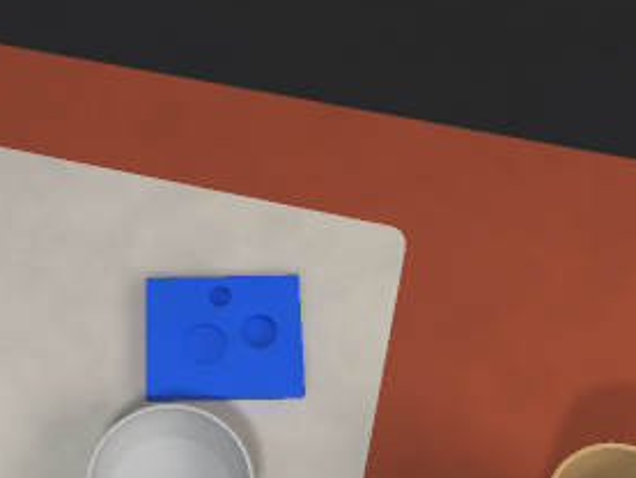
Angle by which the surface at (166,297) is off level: 0 degrees
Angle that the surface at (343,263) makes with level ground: 0 degrees
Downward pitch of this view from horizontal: 65 degrees
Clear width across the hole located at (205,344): 3 cm
